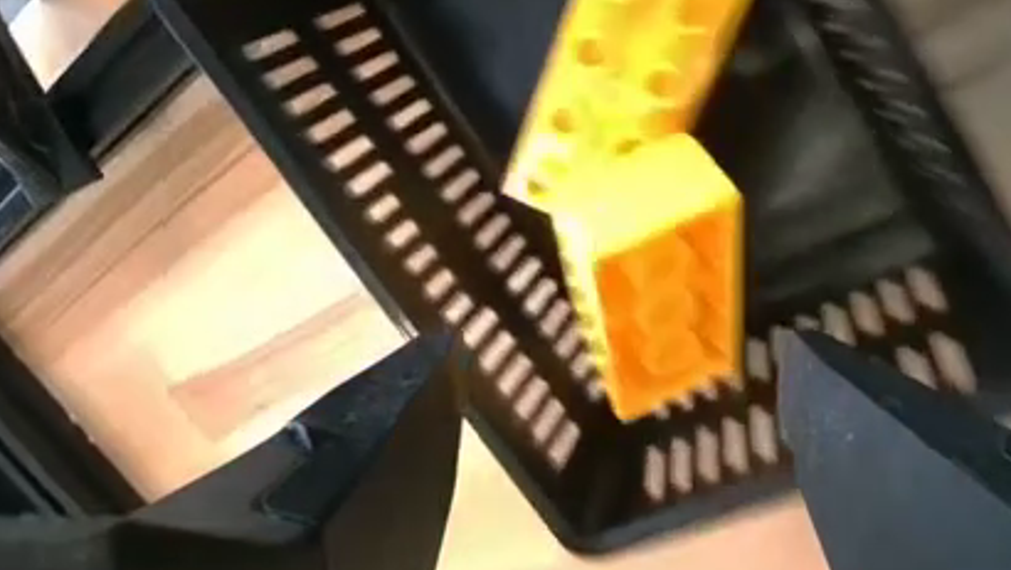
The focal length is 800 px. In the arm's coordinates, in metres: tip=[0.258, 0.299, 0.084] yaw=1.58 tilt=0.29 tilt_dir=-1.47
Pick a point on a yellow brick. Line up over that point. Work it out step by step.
Yellow brick: pixel (659, 1)
Going straight down, the gripper lands at: (693, 230)
Offset right in the picture ≈ -0.011 m
Offset up in the picture ≈ 0.042 m
Picture right, in the arm's axes = (cos(yaw), sin(yaw)) = (cos(1.58), sin(1.58)) = (-0.009, 1.000)
Picture up, in the arm's axes = (-sin(yaw), cos(yaw)) = (-1.000, -0.009)
Move = offset right × picture right + offset up × picture up = -0.011 × (-0.009, 1.000) + 0.042 × (-1.000, -0.009) = (-0.042, -0.011) m
Goal = tip + move = (0.258, 0.299) + (-0.042, -0.011) = (0.216, 0.288) m
Length of the move = √((-0.042)² + (-0.011)²) = 0.043 m
Lined up before moving (within 0.02 m)? 0.043 ≥ 0.02, so no
